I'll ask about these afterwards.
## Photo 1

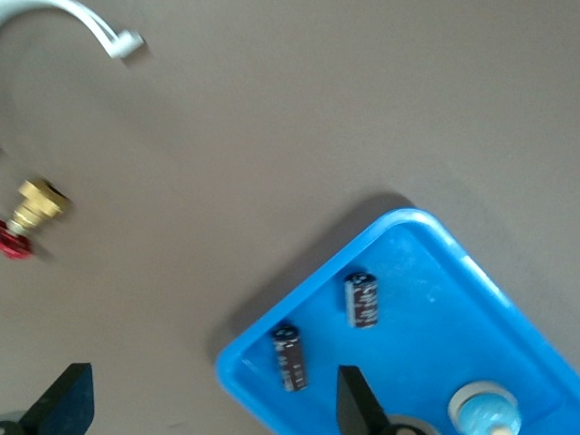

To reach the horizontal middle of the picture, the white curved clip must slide right.
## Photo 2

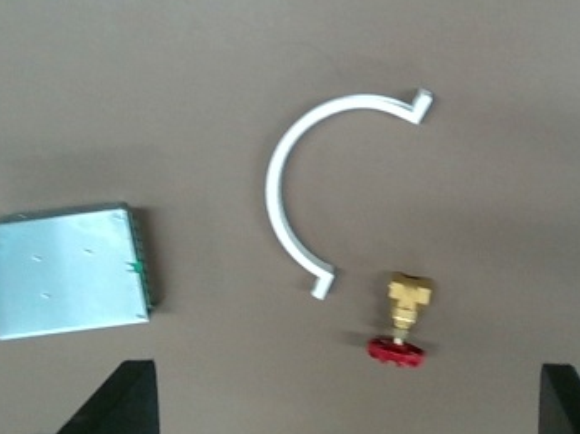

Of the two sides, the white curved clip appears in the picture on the right.
